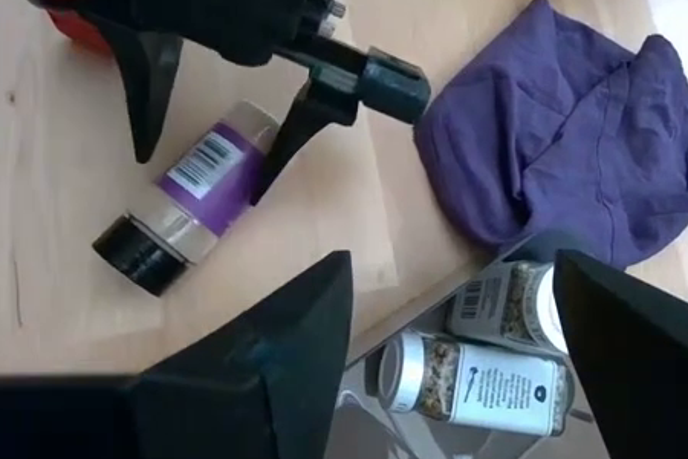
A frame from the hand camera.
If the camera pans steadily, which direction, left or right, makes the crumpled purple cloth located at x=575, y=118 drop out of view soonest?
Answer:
Left
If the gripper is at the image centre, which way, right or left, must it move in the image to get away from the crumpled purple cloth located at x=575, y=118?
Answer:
Left
